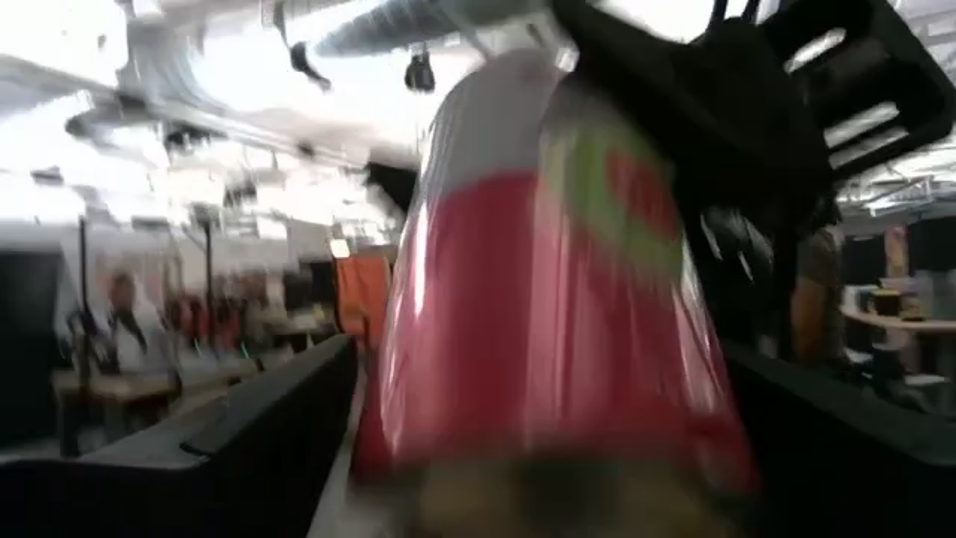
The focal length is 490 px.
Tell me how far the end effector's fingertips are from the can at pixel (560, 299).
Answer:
4 centimetres
